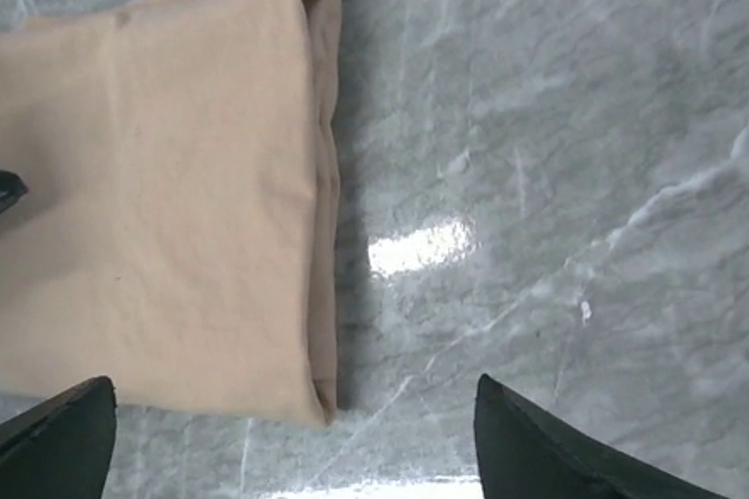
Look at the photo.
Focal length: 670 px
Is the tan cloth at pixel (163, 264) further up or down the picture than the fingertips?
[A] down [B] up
[B] up
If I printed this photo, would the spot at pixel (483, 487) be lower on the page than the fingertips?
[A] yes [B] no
[A] yes
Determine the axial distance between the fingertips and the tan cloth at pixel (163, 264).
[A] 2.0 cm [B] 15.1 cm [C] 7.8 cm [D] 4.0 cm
[B] 15.1 cm
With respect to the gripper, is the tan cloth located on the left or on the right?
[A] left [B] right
[A] left
